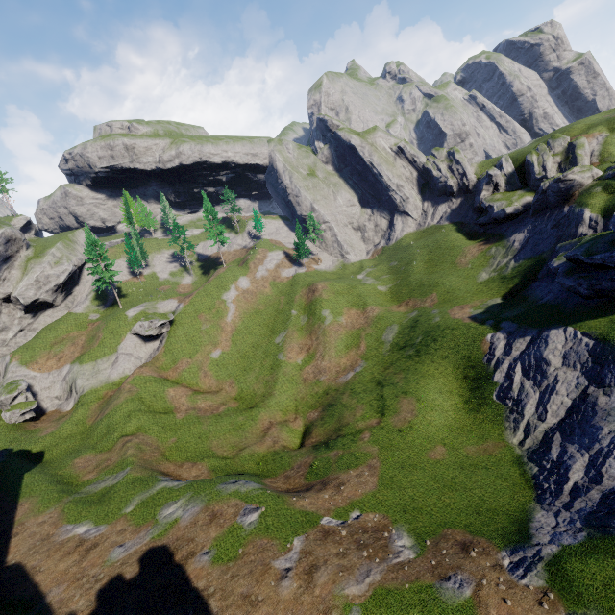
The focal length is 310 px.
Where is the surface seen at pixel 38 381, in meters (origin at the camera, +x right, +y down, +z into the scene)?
(-43.89, 12.17, 50.25)

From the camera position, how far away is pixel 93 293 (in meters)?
66.4

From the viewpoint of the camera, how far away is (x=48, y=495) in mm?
28469

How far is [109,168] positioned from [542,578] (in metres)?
98.1

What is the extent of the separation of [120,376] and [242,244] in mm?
41806

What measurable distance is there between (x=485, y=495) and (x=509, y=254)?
39.4 m

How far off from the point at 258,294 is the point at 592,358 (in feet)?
170

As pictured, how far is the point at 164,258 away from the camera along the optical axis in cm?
7750

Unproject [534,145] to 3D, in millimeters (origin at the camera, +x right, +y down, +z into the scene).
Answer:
(45314, -32285, 61312)

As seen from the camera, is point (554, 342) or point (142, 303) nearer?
point (554, 342)

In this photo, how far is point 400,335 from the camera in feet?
149

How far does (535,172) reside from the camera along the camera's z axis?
2072 inches

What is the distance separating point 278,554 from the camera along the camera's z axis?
61.7ft

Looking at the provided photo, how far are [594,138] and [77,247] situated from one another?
345 feet

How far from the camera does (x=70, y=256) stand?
67.4 metres

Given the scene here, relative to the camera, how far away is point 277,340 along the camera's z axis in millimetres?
54031

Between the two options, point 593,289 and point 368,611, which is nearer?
point 368,611

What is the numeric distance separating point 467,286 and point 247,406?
126ft

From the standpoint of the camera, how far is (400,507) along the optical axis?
22.5m

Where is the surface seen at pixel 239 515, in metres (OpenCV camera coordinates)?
(-4.92, 15.11, 22.33)

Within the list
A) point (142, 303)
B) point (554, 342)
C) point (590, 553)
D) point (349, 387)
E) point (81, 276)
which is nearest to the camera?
point (590, 553)

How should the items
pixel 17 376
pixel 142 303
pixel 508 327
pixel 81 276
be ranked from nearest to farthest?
1. pixel 508 327
2. pixel 17 376
3. pixel 142 303
4. pixel 81 276

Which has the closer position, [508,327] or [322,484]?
[322,484]
